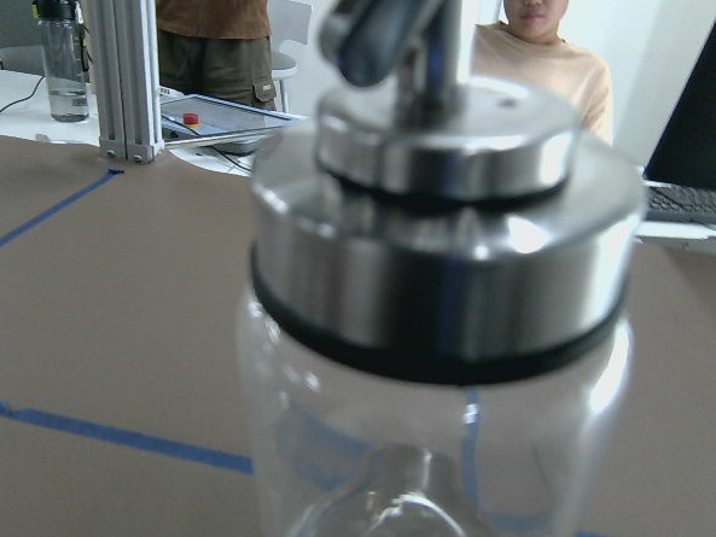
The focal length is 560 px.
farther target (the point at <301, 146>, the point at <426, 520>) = point at <301, 146>
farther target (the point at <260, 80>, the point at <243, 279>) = point at <260, 80>
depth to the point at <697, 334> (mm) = 465
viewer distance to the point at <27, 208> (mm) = 522
